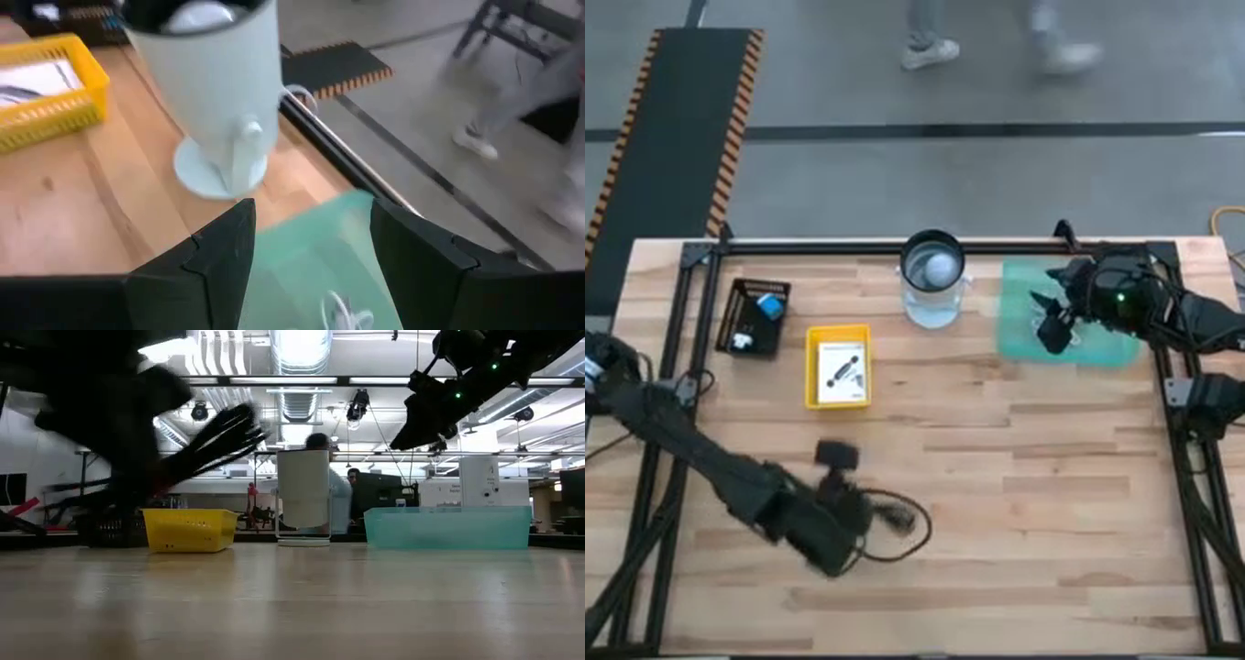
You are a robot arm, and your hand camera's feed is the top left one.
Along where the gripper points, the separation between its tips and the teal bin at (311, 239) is 15.9 centimetres.
